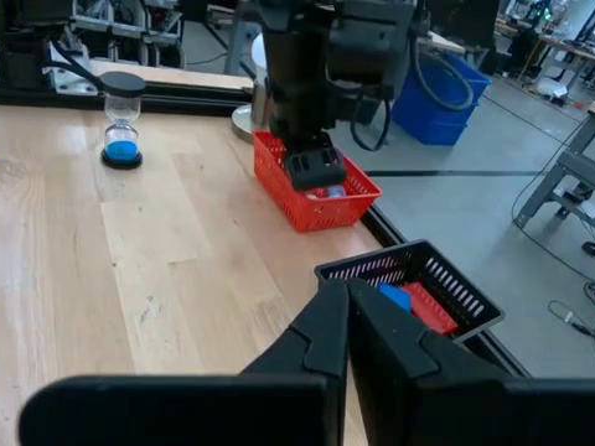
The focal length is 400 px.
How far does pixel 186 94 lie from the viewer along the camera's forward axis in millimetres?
645

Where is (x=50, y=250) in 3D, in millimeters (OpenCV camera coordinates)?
(-216, 24, 353)

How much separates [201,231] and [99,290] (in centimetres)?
12.1

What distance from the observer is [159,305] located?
0.339 metres

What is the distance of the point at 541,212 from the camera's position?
9.171 feet

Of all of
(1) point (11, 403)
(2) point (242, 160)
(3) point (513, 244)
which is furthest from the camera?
(3) point (513, 244)

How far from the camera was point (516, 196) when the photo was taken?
9.480ft

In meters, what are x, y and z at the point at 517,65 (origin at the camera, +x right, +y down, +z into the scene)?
(3.075, -2.208, 5.524)

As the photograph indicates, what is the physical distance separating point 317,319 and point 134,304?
0.295m

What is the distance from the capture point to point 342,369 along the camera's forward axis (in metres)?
0.060

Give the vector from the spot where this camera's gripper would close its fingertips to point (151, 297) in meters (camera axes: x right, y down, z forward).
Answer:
(-0.137, 0.045, 0.235)

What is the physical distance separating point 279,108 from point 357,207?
0.153m

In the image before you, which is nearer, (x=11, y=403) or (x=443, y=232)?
(x=11, y=403)

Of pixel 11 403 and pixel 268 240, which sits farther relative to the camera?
pixel 268 240

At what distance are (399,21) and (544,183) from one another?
100.79 inches

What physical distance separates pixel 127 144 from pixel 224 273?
20.7cm

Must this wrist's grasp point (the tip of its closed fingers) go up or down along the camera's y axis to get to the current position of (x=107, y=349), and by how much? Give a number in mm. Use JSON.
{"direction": "down", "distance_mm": 75}

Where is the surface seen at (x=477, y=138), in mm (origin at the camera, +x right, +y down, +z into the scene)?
(1677, -789, 3693)

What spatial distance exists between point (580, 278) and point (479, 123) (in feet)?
7.426

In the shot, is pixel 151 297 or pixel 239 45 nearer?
pixel 151 297

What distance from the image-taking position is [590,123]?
7.169 ft

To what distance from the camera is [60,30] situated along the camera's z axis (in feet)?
1.669

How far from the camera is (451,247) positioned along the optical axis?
2.118m

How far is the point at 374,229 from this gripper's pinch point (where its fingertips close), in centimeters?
40.7

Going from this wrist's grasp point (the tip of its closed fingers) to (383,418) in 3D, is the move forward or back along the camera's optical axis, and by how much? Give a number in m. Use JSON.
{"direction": "back", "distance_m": 0.038}

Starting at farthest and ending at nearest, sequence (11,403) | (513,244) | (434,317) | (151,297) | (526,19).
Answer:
1. (526,19)
2. (513,244)
3. (434,317)
4. (151,297)
5. (11,403)

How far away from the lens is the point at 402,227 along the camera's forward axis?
2.134 meters
